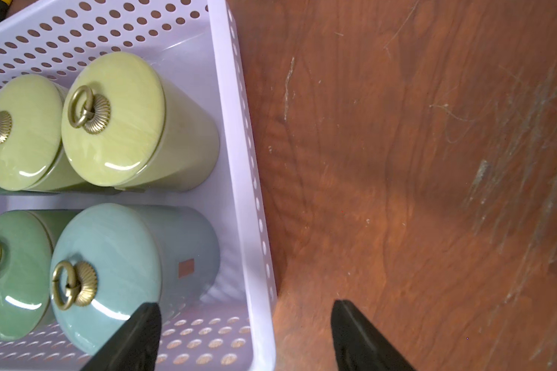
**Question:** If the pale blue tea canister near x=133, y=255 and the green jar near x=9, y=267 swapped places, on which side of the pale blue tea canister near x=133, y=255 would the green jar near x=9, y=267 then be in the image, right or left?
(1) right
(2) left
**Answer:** 1

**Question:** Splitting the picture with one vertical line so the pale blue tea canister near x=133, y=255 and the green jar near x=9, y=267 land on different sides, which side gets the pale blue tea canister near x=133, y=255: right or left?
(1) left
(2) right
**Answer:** 2

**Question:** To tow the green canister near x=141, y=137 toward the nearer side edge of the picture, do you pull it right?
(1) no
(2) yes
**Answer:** 1

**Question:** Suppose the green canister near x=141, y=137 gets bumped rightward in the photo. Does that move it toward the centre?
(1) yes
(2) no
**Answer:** 1

